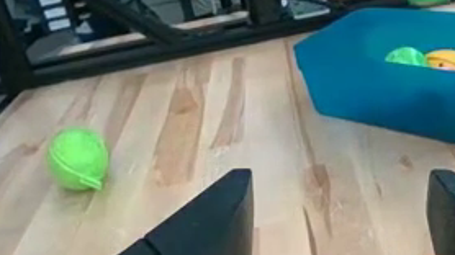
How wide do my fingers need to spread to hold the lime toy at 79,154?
4.8 centimeters.
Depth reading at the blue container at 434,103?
41.5 centimeters.
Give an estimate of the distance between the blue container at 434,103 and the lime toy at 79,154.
30.1 centimeters.
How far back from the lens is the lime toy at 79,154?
45.7 centimeters.
